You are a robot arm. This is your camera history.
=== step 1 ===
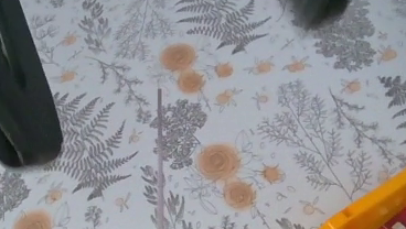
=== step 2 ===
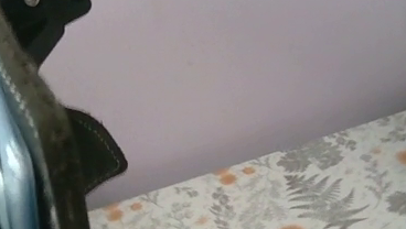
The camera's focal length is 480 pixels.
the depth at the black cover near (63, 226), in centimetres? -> 6.3 centimeters, roughly.
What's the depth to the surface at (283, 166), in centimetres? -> Roughly 81.3 centimeters from the viewpoint.
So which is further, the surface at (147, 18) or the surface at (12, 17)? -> It's the surface at (147, 18).
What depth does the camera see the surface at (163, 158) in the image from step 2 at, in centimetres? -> I'd say 85.5 centimeters.
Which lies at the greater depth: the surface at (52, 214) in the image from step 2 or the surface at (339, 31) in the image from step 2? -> The surface at (339, 31) in the image from step 2 is farther.
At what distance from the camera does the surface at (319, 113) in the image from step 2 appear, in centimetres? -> Somewhere near 88.7 centimeters.
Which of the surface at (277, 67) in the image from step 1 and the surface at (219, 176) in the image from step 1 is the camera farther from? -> the surface at (277, 67) in the image from step 1
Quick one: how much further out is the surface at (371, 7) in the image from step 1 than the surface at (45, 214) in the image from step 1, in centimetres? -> I'd say 12.4 centimeters.
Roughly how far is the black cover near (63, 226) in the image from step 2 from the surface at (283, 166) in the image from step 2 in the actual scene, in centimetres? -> Roughly 76.9 centimeters.
